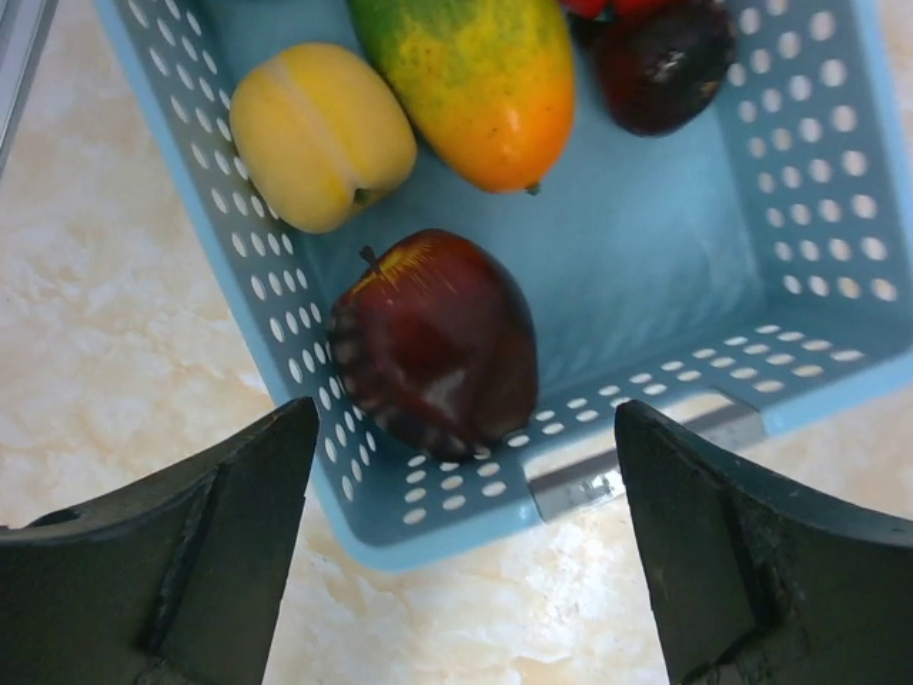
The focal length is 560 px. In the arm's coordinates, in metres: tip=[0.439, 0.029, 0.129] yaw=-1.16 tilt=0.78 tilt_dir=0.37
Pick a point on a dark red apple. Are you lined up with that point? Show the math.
Dark red apple: pixel (435, 343)
Spot straight below the gripper: (464, 391)
Error right in the image ≈ -0.009 m
Error up in the image ≈ 0.017 m
Image right, in the arm's axes = (cos(yaw), sin(yaw)) = (cos(-1.16), sin(-1.16)) = (0.399, -0.917)
Image up, in the arm's axes = (-sin(yaw), cos(yaw)) = (0.917, 0.399)
Move = error right × image right + error up × image up = -0.009 × (0.399, -0.917) + 0.017 × (0.917, 0.399) = (0.012, 0.015) m
New position = tip + move = (0.439, 0.029) + (0.012, 0.015) = (0.451, 0.044) m
Distance to move = √(0.012² + 0.015²) = 0.019 m
Lined up (within 0.02 m)? 0.019 < 0.02, so yes
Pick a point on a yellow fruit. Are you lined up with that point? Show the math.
Yellow fruit: pixel (323, 136)
Spot straight below the gripper: (464, 391)
Error right in the image ≈ -0.047 m
Error up in the image ≈ 0.085 m
Image right, in the arm's axes = (cos(yaw), sin(yaw)) = (cos(-1.16), sin(-1.16)) = (0.399, -0.917)
Image up, in the arm's axes = (-sin(yaw), cos(yaw)) = (0.917, 0.399)
Move = error right × image right + error up × image up = -0.047 × (0.399, -0.917) + 0.085 × (0.917, 0.399) = (0.059, 0.077) m
New position = tip + move = (0.439, 0.029) + (0.059, 0.077) = (0.498, 0.106) m
Distance to move = √(0.059² + 0.077²) = 0.097 m
Lined up (within 0.02 m)? 0.097 ≥ 0.02, so no
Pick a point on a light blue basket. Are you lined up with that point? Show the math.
Light blue basket: pixel (801, 186)
Spot straight below the gripper: (464, 391)
Error right in the image ≈ 0.125 m
Error up in the image ≈ 0.072 m
Image right, in the arm's axes = (cos(yaw), sin(yaw)) = (cos(-1.16), sin(-1.16)) = (0.399, -0.917)
Image up, in the arm's axes = (-sin(yaw), cos(yaw)) = (0.917, 0.399)
Move = error right × image right + error up × image up = 0.125 × (0.399, -0.917) + 0.072 × (0.917, 0.399) = (0.116, -0.086) m
New position = tip + move = (0.439, 0.029) + (0.116, -0.086) = (0.555, -0.057) m
Distance to move = √(0.116² + (-0.086)²) = 0.144 m
Lined up (within 0.02 m)? 0.144 ≥ 0.02, so no
